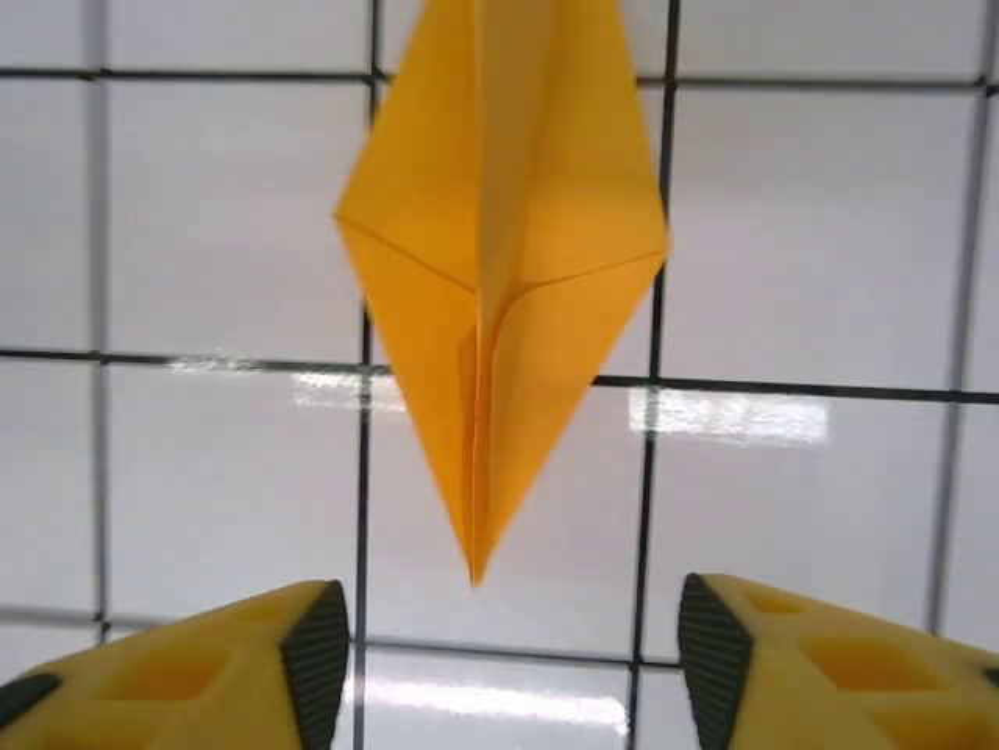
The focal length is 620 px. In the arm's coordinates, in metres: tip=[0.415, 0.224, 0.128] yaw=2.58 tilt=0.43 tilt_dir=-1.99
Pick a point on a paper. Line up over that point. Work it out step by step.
Paper: at (501, 222)
Where the gripper would land: (532, 466)
Error right in the image: about -0.006 m
Error up in the image: about 0.080 m
Image right, in the arm's axes = (cos(yaw), sin(yaw)) = (cos(2.58), sin(2.58)) = (-0.846, 0.533)
Image up, in the arm's axes = (-sin(yaw), cos(yaw)) = (-0.533, -0.846)
Move = error right * image right + error up * image up = -0.006 * (-0.846, 0.533) + 0.080 * (-0.533, -0.846) = (-0.038, -0.071) m
Target = tip + move = (0.415, 0.224) + (-0.038, -0.071) = (0.377, 0.153) m
Length of the move = sqrt((-0.038)^2 + (-0.071)^2) = 0.081 m
Lined up before the move (within 0.02 m)? 0.081 >= 0.02, so no
